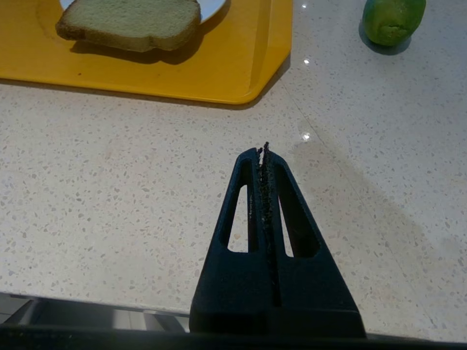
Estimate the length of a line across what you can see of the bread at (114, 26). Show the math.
Actual size ≈ 14.6 cm
Edges: (56, 26), (198, 26)
Size in pixels = 198 − 56 = 142 px
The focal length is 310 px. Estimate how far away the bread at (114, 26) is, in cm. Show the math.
Distance = focal length × actual size ÷ size in pixels = 310 × 14.6 ÷ 142 = 31.9 cm
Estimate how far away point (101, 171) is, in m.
0.28
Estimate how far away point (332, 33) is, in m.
0.38
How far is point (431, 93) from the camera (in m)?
0.34
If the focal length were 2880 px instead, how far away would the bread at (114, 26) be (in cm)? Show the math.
Distance = focal length × actual size ÷ size in pixels = 2880 × 14.6 ÷ 142 = 296.1 cm
